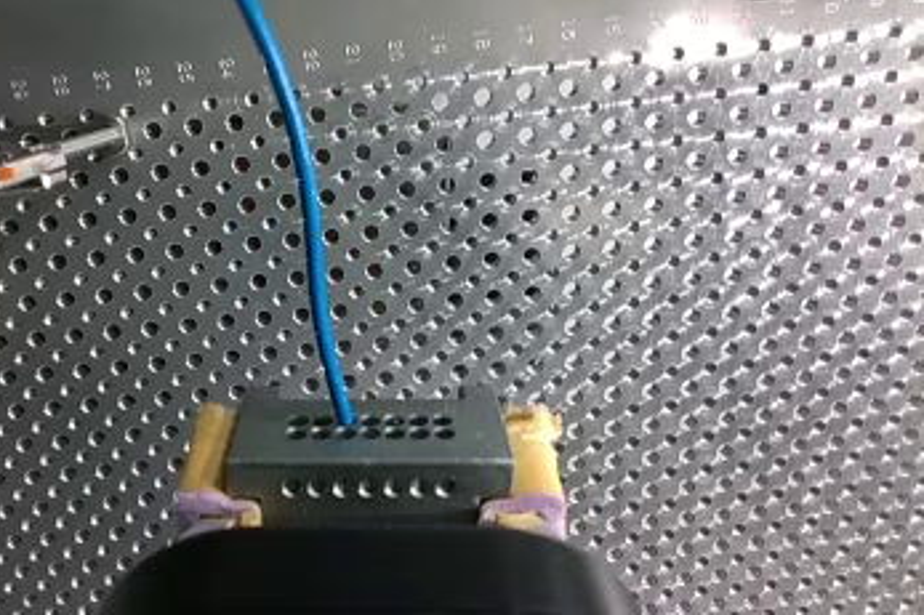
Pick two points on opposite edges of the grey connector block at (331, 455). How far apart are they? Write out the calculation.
Actual span ≈ 4.0 cm
Edges: (230, 455), (512, 455)
Span in the image = 512 - 230 = 282 px
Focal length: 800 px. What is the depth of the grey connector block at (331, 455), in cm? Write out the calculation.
Distance = focal length · actual span / span in the image = 800 · 4.0 / 282 = 11.3 cm
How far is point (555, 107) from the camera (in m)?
0.383
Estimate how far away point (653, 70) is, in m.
0.378
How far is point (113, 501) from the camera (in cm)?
45.6
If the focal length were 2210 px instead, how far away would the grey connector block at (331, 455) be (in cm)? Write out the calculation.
Distance = focal length · actual span / span in the image = 2210 · 4.0 / 282 = 31.3 cm
